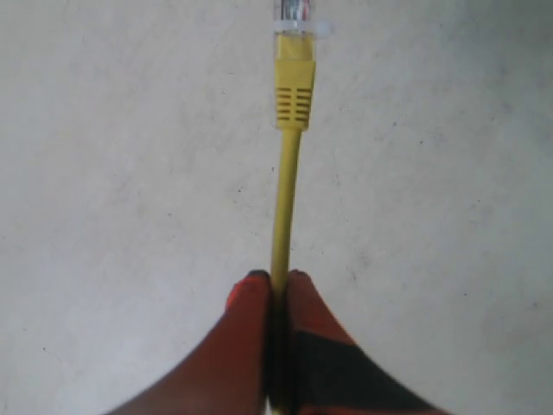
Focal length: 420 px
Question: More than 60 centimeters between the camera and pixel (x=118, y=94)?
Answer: no

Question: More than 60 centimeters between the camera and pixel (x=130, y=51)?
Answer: no

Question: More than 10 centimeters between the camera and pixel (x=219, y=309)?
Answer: yes

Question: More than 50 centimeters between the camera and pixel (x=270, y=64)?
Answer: no

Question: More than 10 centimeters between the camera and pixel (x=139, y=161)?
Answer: yes

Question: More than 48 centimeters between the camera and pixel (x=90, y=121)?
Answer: no

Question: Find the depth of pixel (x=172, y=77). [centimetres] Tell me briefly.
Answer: About 26.8 centimeters from the camera.

